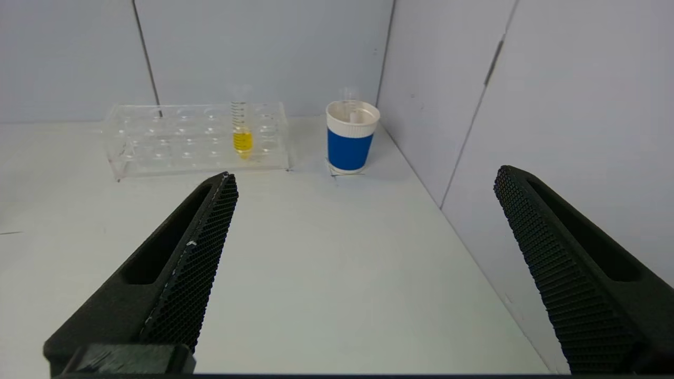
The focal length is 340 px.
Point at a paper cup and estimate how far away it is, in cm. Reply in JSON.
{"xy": [349, 135], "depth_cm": 46.5}
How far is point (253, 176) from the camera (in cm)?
49.3
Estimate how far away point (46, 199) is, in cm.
41.7
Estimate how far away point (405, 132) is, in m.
0.567
